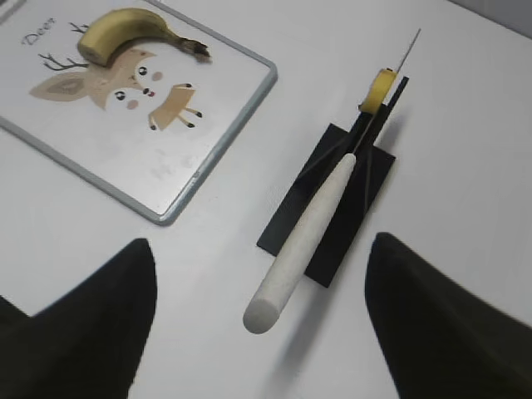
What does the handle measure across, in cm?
1.9 centimetres
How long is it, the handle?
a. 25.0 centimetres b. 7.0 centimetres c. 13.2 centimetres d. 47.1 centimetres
c
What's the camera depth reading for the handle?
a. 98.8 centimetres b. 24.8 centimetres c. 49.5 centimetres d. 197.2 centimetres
b
